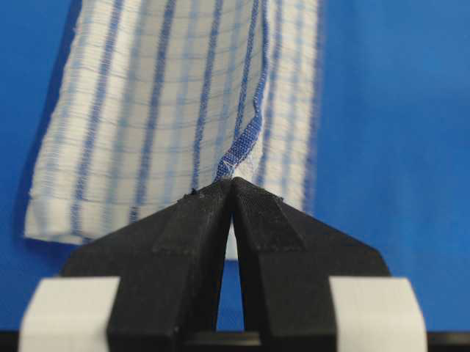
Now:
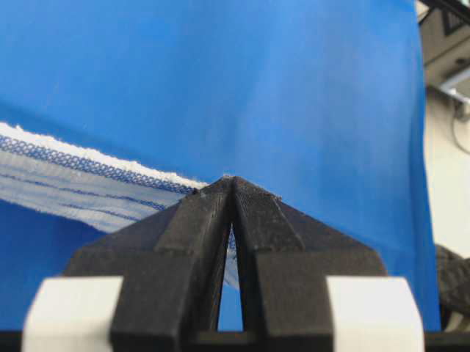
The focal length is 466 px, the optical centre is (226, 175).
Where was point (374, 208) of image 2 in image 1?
out of view
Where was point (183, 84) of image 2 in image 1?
out of view
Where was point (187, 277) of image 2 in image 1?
on the gripper
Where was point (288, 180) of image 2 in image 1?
out of view
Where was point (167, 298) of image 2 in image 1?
on the gripper
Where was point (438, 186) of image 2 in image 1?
out of view
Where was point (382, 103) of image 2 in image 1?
out of view
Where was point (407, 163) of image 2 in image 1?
out of view
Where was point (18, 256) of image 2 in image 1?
out of view
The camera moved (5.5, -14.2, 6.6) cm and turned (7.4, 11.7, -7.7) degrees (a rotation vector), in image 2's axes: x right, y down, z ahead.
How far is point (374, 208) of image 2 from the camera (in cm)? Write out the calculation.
Same point in image 1: out of view, so can't triangulate
Estimated depth ≈ 37.3 cm
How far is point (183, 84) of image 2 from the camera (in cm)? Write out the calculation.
Same point in image 1: out of view, so can't triangulate
Estimated depth ≈ 32.0 cm
